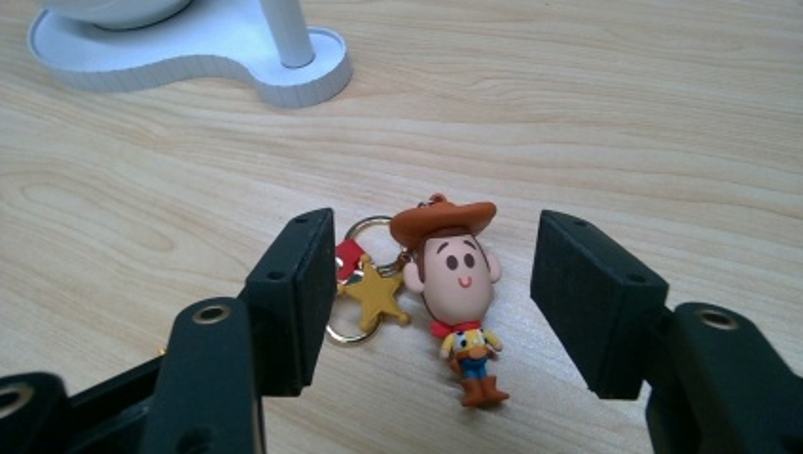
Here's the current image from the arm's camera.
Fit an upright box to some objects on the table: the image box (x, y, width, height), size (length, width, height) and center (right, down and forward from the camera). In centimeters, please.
1. cowboy figure keychain: [390, 195, 119, 212]; [6.7, 3.6, 3.1]; [2.1, 2.5, 14.4] cm

